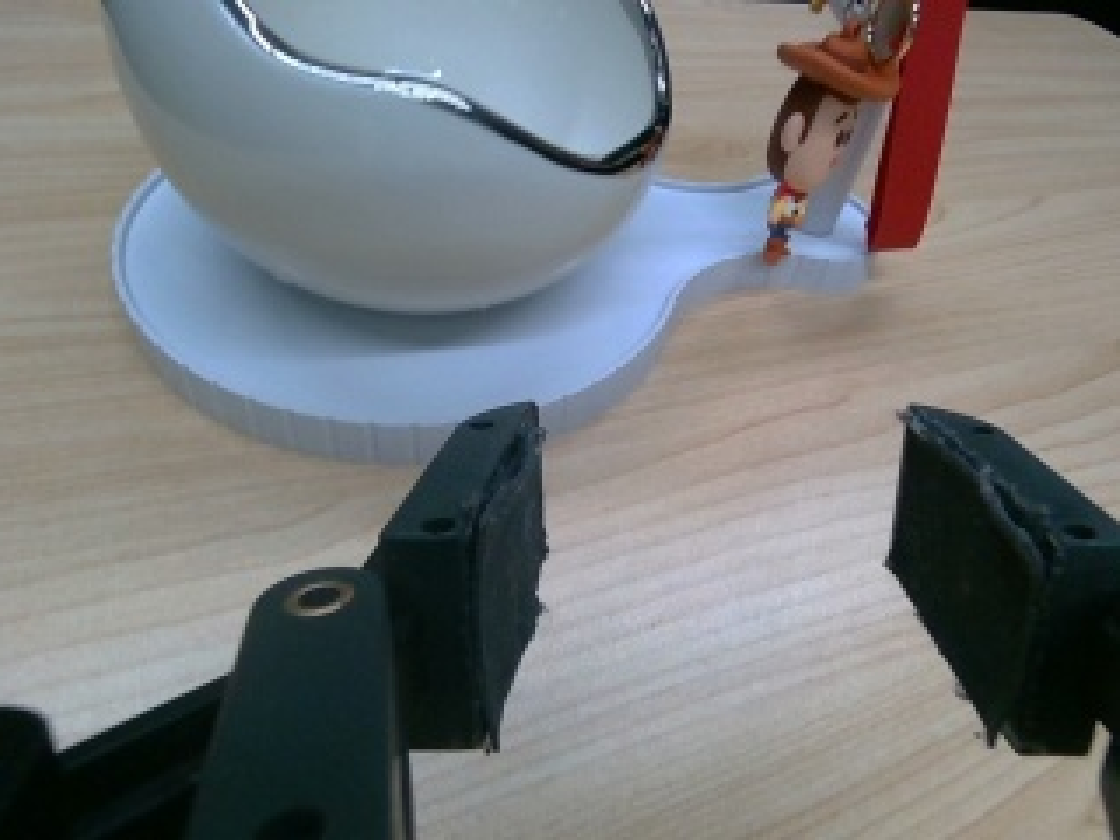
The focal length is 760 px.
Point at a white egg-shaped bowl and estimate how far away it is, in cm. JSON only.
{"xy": [407, 145], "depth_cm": 15.2}
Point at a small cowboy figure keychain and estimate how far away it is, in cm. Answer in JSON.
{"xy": [845, 64], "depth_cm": 21.9}
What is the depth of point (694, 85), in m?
0.388
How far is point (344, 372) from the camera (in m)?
0.199
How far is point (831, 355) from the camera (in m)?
0.260
